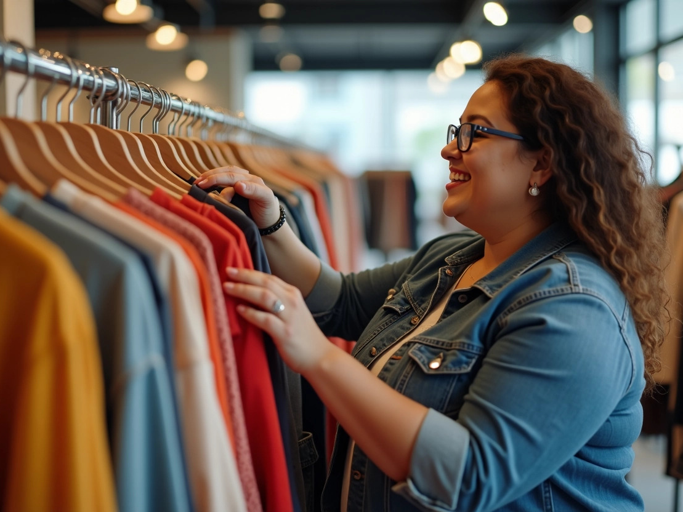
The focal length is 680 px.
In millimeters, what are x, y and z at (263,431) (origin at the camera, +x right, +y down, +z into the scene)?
(-136, 306, 1185)

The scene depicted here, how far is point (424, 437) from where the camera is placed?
3.99 feet

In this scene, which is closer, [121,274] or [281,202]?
[121,274]

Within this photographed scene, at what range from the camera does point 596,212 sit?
1478 millimetres

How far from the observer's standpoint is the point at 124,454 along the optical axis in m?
0.85

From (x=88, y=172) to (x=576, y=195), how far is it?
3.29 ft

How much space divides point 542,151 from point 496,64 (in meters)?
0.27

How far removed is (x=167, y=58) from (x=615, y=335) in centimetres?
991

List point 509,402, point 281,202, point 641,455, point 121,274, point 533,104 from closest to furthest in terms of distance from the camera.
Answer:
point 121,274 < point 509,402 < point 533,104 < point 281,202 < point 641,455

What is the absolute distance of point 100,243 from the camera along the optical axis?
0.88 m

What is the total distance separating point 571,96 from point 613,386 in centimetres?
64

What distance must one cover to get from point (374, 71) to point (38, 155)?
12856 millimetres

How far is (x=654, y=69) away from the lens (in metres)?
7.28

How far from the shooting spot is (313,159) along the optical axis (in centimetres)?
400

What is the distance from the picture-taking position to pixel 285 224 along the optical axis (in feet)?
5.73

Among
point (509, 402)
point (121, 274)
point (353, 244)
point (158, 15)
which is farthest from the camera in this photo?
point (158, 15)

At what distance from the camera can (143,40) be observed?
10190 millimetres

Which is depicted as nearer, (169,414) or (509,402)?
(169,414)

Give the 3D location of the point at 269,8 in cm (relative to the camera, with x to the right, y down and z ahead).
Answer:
(-91, -312, 860)

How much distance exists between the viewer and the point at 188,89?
1031 cm

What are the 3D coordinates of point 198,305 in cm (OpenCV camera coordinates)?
(-21, 7, 101)

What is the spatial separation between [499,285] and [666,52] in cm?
667
